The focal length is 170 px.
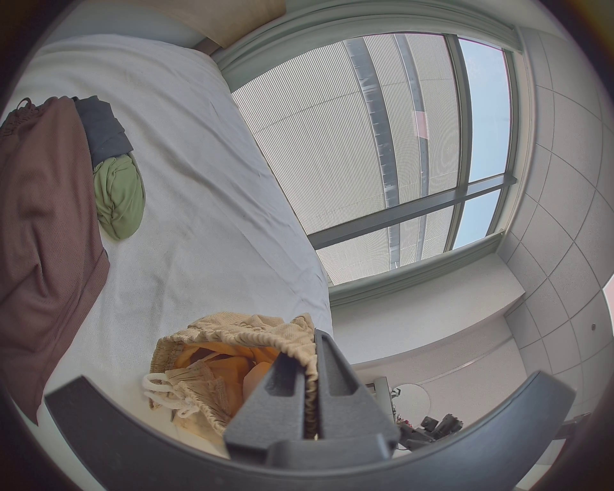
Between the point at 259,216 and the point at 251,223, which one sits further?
the point at 259,216

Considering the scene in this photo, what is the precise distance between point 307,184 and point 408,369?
2685 millimetres

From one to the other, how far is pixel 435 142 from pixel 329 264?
1536 mm

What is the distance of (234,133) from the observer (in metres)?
0.63

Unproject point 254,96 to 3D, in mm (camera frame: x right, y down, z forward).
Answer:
(-325, -936, 793)

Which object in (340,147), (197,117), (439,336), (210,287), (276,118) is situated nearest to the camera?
(210,287)

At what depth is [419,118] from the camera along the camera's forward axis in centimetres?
90.1

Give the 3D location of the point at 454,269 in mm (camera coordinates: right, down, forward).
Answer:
(2059, 327, 1821)

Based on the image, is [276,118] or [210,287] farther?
[276,118]

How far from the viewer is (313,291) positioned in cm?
109.8

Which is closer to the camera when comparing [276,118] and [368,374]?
[276,118]

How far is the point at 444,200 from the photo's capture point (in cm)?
127.5

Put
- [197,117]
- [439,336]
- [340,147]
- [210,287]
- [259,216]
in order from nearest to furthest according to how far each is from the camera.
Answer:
1. [210,287]
2. [197,117]
3. [259,216]
4. [340,147]
5. [439,336]

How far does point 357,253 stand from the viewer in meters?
1.69

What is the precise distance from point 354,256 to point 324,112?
4.379 ft

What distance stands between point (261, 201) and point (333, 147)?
28.58 inches

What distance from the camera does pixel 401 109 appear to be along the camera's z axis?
2.861ft

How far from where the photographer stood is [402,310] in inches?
72.81

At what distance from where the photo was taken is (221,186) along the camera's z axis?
466 millimetres

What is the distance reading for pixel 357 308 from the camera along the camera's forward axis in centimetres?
208.3

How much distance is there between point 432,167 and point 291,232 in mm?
1364

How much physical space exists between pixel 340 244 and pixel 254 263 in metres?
1.16

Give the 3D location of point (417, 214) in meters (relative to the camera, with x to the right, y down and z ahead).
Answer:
(1.021, -0.288, 1.343)
